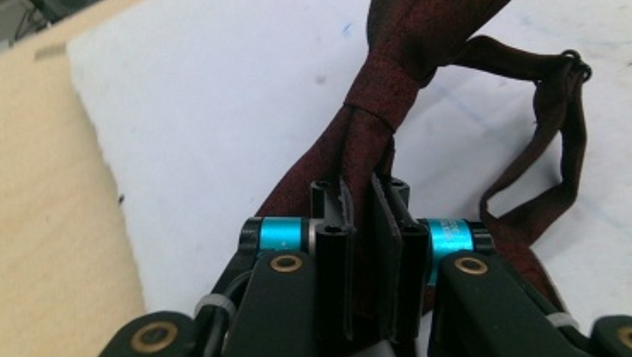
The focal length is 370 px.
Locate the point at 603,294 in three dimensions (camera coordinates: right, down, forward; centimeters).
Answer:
(8.1, 3.3, 10.2)

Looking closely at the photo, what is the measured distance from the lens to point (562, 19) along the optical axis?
0.16m

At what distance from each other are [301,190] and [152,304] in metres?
0.07

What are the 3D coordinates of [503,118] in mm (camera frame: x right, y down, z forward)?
(70, -22, 138)

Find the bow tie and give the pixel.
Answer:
[386, 93]

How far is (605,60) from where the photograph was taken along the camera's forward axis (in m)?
0.14

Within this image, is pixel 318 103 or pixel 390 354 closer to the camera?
pixel 390 354

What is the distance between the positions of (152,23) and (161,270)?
155 millimetres

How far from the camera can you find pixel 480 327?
0.05 metres

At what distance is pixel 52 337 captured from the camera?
0.15 metres

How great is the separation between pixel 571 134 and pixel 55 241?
0.22m

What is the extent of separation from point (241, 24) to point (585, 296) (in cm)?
19.1

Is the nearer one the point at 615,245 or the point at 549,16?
the point at 615,245

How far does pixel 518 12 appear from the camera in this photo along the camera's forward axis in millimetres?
166

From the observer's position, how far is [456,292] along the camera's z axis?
0.06 m

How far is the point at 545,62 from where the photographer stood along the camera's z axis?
0.10 m

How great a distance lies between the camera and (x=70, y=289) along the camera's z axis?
15.6cm

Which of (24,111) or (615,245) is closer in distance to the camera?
(615,245)
